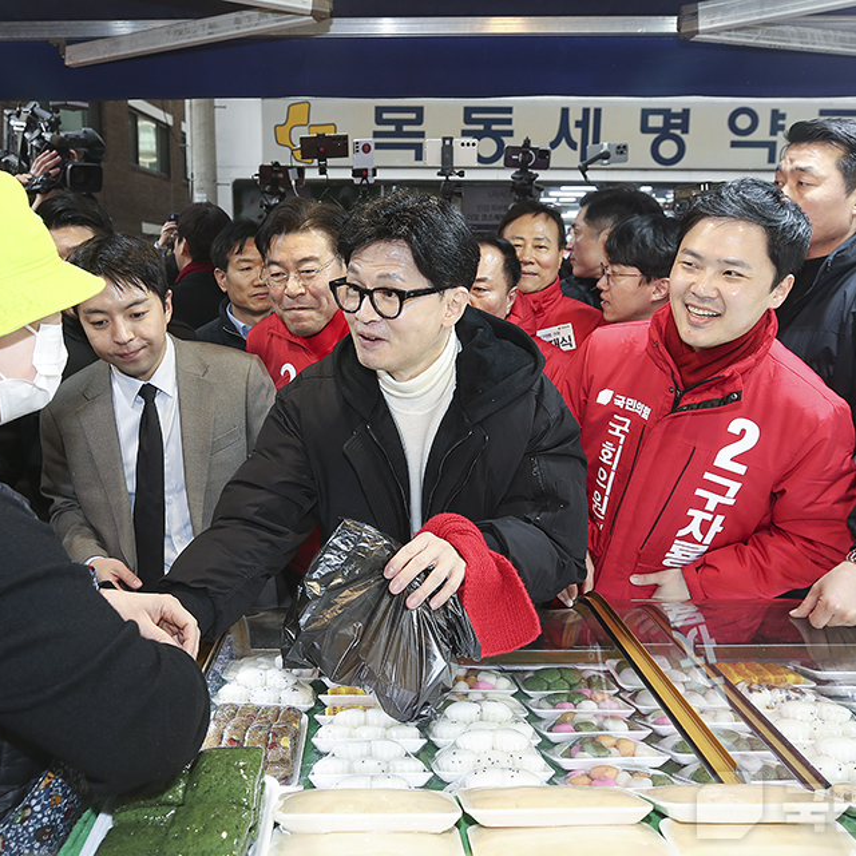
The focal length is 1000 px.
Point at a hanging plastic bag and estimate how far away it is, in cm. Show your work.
Position in the image: (375, 627)
Edges: (310, 569), (447, 689)
Span in the image = sqrt((447 - 310)**2 + (689 - 569)**2) = 182 px
Physical span ~ 25.8 cm
Distance = focal length * physical span / span in the image = 1000 * 25.8 / 182 = 141.8 cm
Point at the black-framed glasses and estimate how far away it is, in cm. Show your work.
Position in the image: (376, 297)
Edges: (333, 296), (444, 289)
Span in the image = sqrt((444 - 333)**2 + (296 - 289)**2) = 111 px
Physical span ~ 17.5 cm
Distance = focal length * physical span / span in the image = 1000 * 17.5 / 111 = 157.7 cm
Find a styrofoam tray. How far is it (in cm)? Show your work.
Position in the image: (745, 804)
Edges: (646, 799), (844, 807)
Span in the image = sqrt((844 - 646)**2 + (807 - 799)**2) = 198 px
Physical span ~ 23.5 cm
Distance = focal length * physical span / span in the image = 1000 * 23.5 / 198 = 118.7 cm
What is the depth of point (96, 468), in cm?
202.3
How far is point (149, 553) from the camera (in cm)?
202.1
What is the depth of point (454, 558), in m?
1.363
